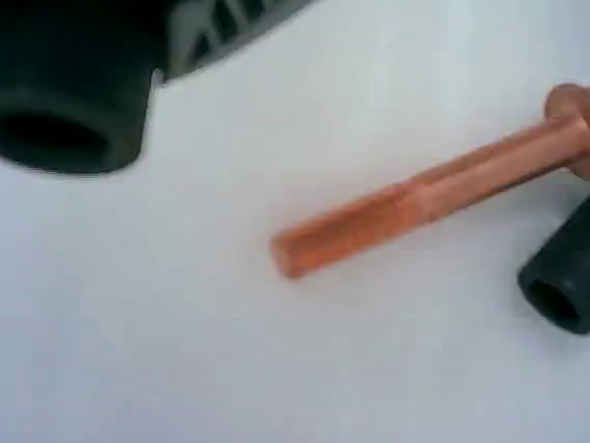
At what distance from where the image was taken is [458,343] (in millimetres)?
194

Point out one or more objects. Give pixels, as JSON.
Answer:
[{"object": "loose sleeve", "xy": [569, 273]}, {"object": "held sleeve", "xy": [54, 103]}]

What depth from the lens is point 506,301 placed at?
7.52 inches

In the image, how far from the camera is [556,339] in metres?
0.189

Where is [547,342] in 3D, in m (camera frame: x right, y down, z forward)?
(0.098, 0.047, 0.189)

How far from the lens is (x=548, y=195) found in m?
0.189

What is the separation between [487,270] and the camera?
19.2 cm

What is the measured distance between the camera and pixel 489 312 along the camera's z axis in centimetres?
19.2

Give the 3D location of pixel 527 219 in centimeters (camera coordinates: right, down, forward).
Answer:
(9.1, -0.1, 19.0)

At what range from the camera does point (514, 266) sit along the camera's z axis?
0.626 feet

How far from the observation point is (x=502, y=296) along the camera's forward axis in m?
0.191
